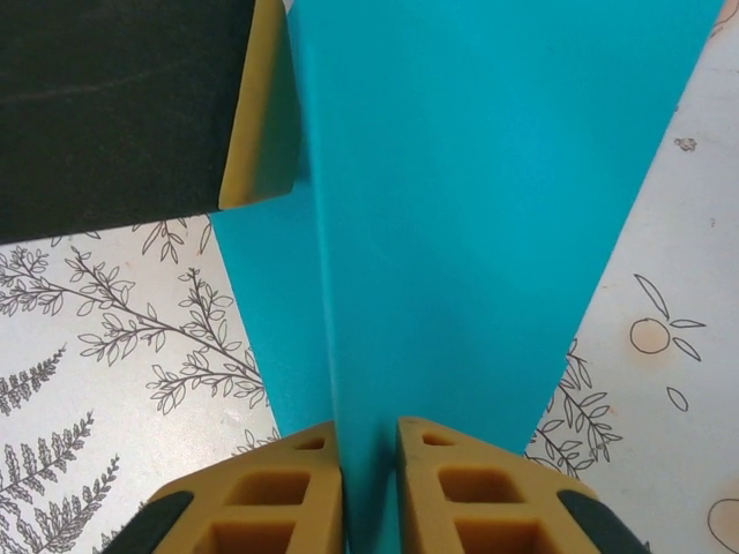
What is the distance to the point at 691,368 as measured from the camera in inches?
3.92

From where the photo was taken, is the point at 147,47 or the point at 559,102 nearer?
the point at 147,47

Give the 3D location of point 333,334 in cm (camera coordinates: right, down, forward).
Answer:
(-0.8, 1.3, 9.9)

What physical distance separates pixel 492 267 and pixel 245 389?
0.212 ft

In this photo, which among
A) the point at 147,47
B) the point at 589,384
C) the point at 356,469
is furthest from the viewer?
the point at 589,384

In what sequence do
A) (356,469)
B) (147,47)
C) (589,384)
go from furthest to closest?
(589,384)
(356,469)
(147,47)

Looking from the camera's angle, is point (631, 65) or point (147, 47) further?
point (631, 65)

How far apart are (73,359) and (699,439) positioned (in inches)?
5.82

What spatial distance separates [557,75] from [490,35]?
18 mm

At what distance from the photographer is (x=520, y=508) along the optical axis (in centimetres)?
6.0

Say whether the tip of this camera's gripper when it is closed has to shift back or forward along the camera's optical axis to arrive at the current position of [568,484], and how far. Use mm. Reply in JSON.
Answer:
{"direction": "back", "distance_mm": 27}

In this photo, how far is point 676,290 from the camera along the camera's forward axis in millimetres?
102

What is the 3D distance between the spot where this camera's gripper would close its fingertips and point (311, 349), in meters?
0.025

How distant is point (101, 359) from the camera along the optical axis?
113 millimetres

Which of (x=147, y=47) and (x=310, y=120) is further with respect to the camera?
(x=310, y=120)

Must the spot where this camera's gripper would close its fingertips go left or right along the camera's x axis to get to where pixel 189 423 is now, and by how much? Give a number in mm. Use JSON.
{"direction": "left", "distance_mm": 44}

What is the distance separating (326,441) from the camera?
80mm

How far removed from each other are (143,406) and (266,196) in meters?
0.068

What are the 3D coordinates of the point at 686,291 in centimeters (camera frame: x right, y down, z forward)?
(7.1, 0.3, 10.1)

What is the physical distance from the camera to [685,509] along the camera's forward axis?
0.097 meters

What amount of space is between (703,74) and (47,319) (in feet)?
0.560

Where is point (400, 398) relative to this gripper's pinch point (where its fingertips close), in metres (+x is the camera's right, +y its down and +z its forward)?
(0.006, -0.008, 0.005)

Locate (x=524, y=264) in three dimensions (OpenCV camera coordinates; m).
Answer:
(0.035, -0.003, 0.102)

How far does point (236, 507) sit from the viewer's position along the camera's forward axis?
6.1cm

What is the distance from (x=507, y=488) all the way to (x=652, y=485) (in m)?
0.051

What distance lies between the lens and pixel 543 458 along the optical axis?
3.97 inches

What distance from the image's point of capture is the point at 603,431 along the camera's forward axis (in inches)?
3.94
